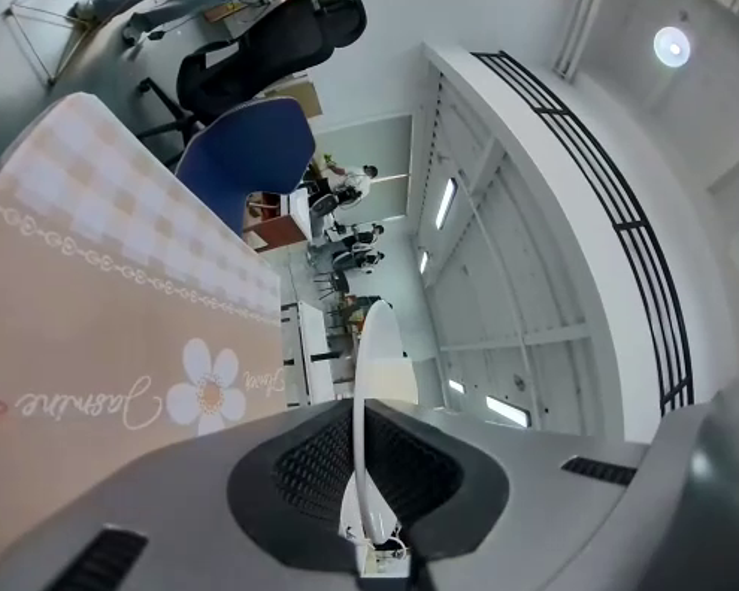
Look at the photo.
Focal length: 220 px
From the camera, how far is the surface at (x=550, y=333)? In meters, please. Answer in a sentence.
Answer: The surface at (x=550, y=333) has a depth from the camera of 1.693 m.
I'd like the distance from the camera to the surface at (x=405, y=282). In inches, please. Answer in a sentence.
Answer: The surface at (x=405, y=282) has a depth from the camera of 189.1 in.
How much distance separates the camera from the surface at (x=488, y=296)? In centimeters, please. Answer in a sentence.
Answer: The distance from the camera to the surface at (x=488, y=296) is 310.6 cm.
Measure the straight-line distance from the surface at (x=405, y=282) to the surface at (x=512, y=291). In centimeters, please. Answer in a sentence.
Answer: A straight line from the surface at (x=405, y=282) to the surface at (x=512, y=291) would be 253.1 cm long.
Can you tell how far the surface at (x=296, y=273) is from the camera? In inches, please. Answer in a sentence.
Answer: The surface at (x=296, y=273) sits 124.5 in from the camera.
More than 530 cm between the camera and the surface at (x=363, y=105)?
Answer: No.
